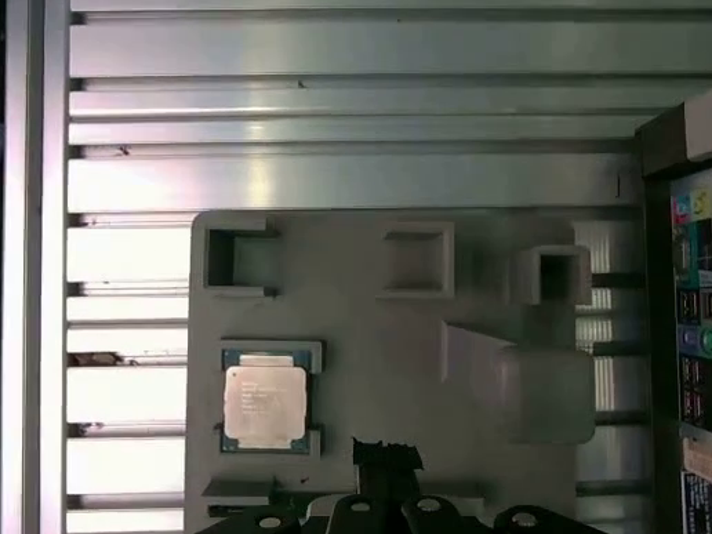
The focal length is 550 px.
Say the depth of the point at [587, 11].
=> Depth: 324 millimetres.
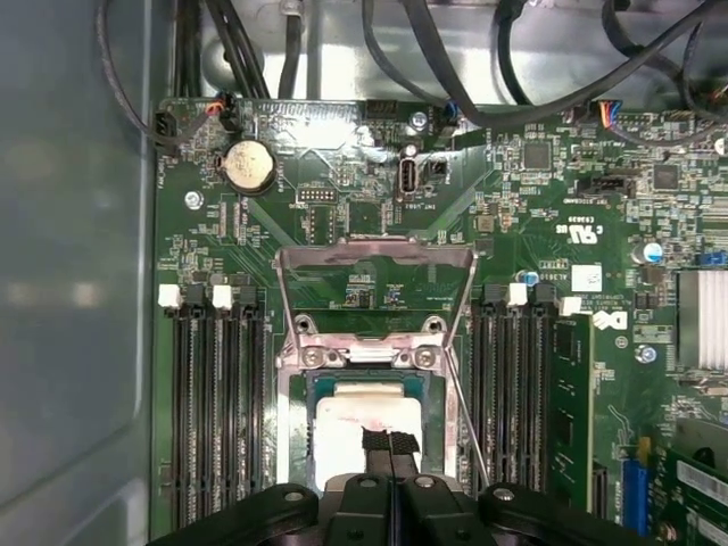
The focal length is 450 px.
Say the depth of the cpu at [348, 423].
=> Depth: 181 millimetres.
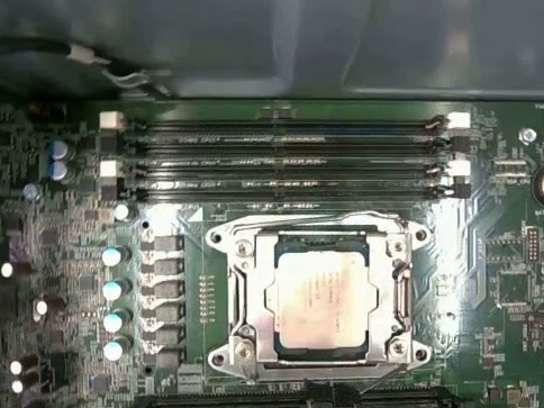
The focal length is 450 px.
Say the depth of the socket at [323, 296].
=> Depth: 196 millimetres.
